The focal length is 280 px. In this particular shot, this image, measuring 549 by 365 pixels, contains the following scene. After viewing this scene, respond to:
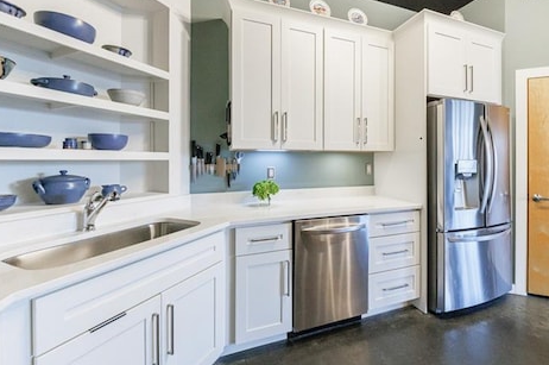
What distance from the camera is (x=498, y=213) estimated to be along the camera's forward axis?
2411 millimetres

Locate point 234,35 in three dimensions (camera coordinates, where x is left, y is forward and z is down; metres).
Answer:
(0.29, 2.02, -1.10)

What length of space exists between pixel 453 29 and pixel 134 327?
10.2 ft

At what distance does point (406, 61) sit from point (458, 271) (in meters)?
1.88

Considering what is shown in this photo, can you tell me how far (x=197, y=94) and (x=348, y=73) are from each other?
4.34 feet

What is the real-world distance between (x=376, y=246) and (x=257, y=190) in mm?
1064

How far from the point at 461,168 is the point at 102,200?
8.53ft

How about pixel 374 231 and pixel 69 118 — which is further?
pixel 374 231

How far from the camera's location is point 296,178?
2695mm

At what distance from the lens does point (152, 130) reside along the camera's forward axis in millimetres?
2226

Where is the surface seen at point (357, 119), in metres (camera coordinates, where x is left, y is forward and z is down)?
(-0.76, 2.47, -0.58)

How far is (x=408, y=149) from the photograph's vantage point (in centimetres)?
248

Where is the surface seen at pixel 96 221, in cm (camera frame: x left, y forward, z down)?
(104, 176, 22)

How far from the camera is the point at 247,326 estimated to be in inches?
76.7

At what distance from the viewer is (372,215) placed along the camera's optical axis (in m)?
2.23

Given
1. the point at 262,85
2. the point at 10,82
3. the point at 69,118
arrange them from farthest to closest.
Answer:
the point at 262,85, the point at 69,118, the point at 10,82

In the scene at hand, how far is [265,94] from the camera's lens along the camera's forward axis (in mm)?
2163

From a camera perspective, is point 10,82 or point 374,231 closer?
point 10,82

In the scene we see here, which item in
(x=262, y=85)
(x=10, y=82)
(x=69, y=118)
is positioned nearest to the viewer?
(x=10, y=82)

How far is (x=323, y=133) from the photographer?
2.37m

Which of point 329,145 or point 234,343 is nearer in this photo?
point 234,343

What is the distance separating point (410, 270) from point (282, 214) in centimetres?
128

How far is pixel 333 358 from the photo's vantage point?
1.94 m
